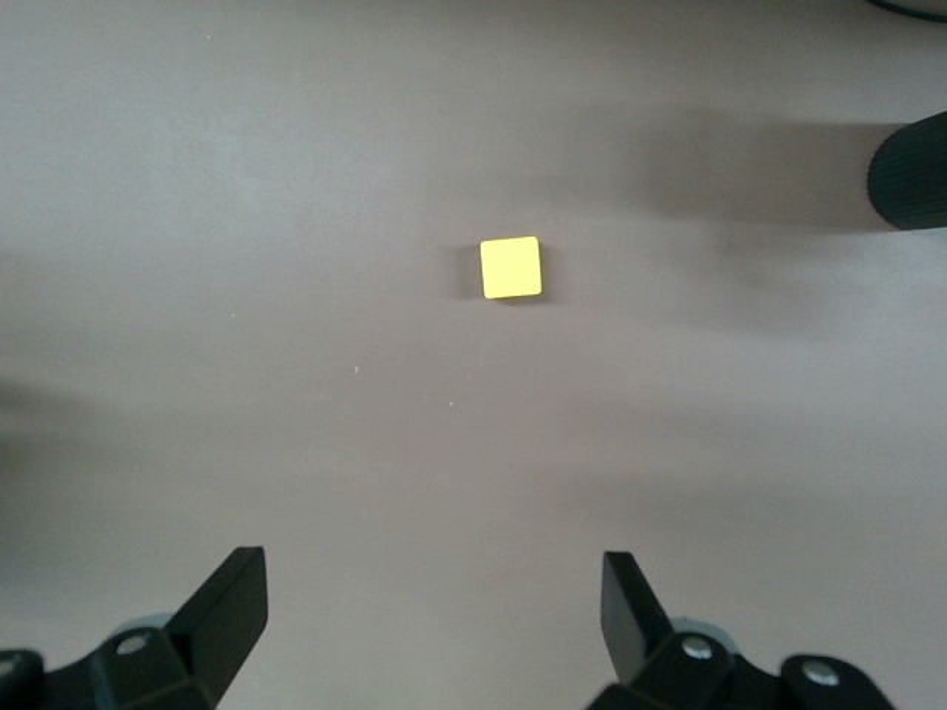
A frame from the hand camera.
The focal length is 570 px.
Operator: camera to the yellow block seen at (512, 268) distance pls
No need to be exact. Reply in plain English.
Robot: It's 493 mm away.
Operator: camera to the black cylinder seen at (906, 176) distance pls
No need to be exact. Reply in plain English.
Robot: It's 463 mm away.
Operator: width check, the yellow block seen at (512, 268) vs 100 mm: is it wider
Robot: no
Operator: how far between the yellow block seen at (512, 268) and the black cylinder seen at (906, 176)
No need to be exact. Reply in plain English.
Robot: Close to 329 mm.
